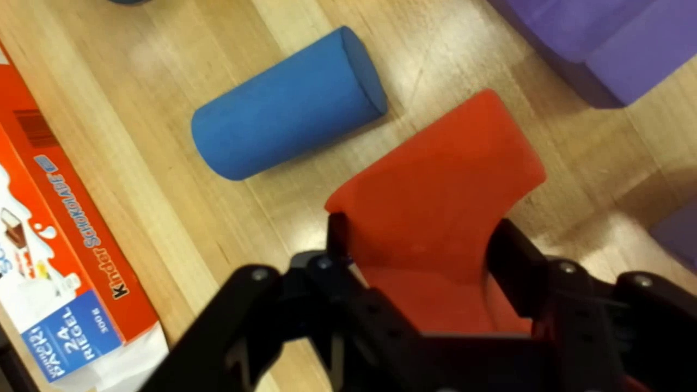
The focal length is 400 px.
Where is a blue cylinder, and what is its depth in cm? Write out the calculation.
Position in the image: (288, 103)
Opposite edges: (205, 161), (373, 64)
Apparent size = sqrt((373 - 205)^2 + (161 - 64)^2) = 194 px
Actual size ≈ 8.2 cm
Depth = focal length * actual size / apparent size = 400 * 8.2 / 194 = 16.9 cm
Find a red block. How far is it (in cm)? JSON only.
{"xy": [446, 158], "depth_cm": 14.6}
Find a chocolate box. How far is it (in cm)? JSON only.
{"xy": [71, 234], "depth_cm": 21.9}
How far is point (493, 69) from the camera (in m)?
0.163
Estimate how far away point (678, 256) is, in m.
0.143
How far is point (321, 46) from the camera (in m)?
0.150
